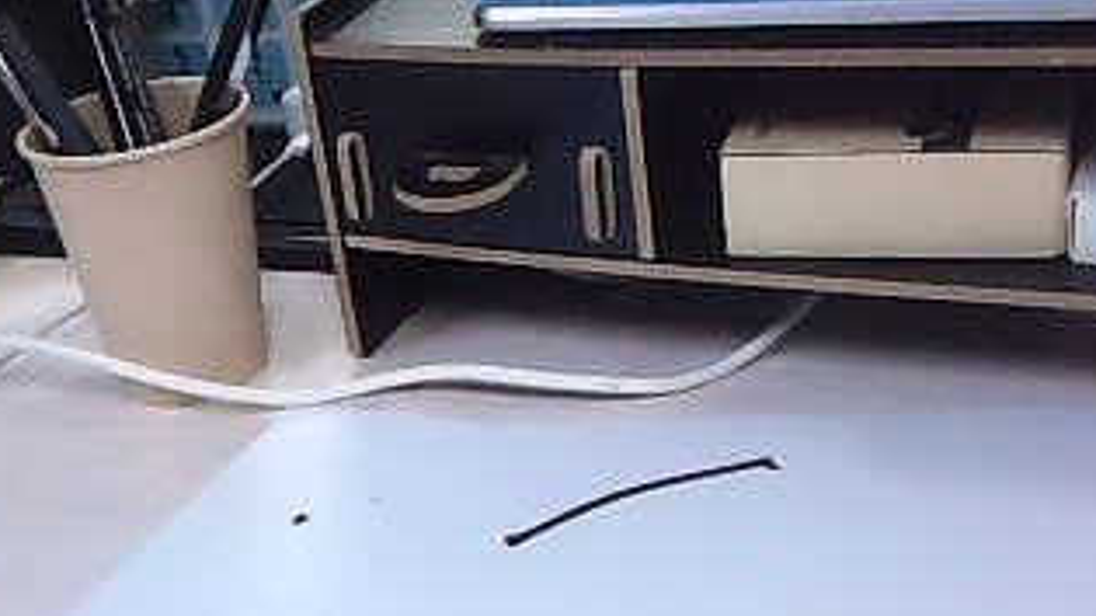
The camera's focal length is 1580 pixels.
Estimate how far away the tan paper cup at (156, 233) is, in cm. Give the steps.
Actual size: about 6.0 cm
Opposite edges: (65, 242), (252, 225)
Apparent size = sqrt((252 - 65)^2 + (242 - 225)^2) = 188 px
Distance = focal length * actual size / apparent size = 1580 * 6.0 / 188 = 50.4 cm
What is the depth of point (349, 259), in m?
0.522
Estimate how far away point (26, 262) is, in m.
0.667
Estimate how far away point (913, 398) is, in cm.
45.7
